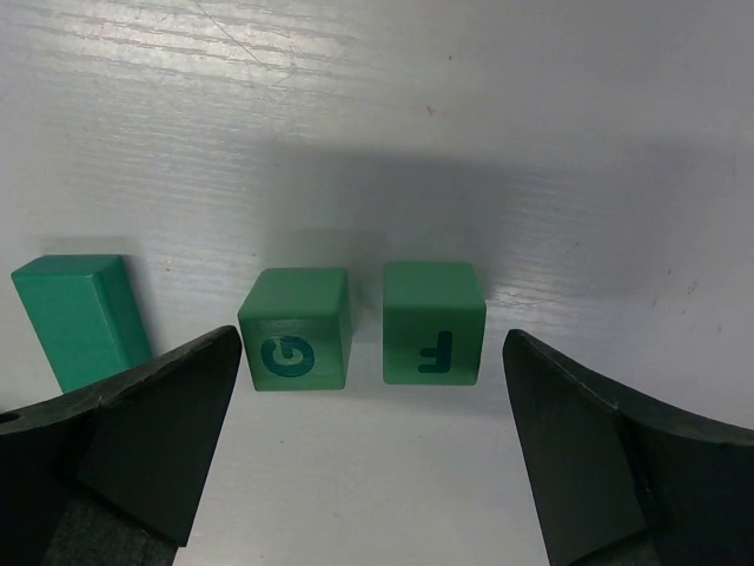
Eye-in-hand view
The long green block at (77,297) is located 3.8 inches from the end effector's fingertips.
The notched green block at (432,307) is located 1.1 inches from the end effector's fingertips.
